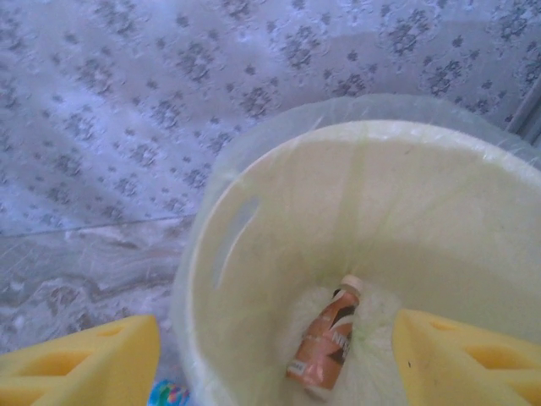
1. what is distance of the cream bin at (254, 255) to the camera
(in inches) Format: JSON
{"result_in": 12.7}
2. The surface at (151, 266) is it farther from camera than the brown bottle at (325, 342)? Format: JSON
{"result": true}
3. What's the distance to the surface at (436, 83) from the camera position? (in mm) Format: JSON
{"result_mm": 405}
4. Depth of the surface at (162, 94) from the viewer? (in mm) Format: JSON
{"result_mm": 394}
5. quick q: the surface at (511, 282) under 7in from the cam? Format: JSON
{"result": false}
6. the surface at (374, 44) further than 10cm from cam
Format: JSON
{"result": true}
